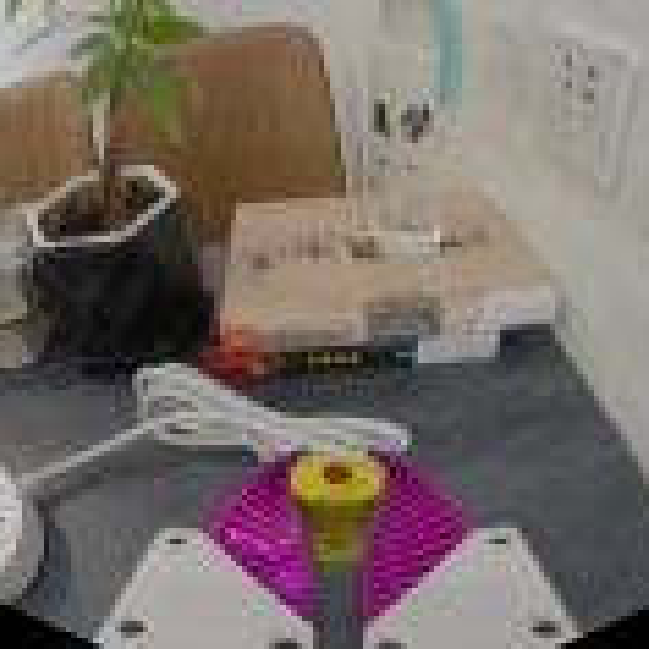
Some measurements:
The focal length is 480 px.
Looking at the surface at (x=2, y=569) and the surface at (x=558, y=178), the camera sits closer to the surface at (x=2, y=569).
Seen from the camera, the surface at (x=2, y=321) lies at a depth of 32.2 cm.
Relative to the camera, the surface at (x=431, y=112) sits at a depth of 28.1 cm.
